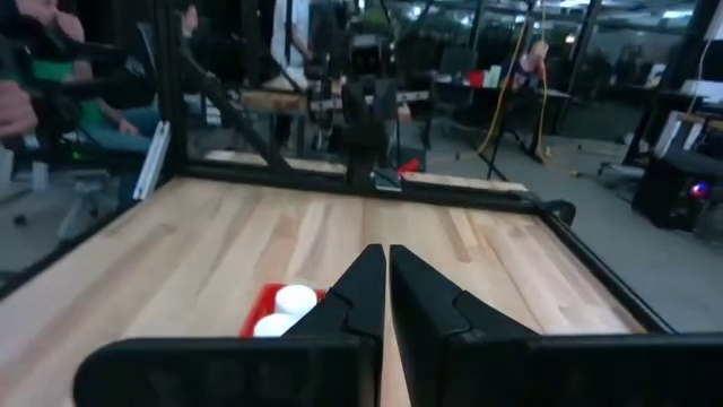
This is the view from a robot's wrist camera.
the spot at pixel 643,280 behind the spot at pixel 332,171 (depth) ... 1.389 m
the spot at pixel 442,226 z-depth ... 0.649 m
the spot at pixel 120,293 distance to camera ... 0.408 m
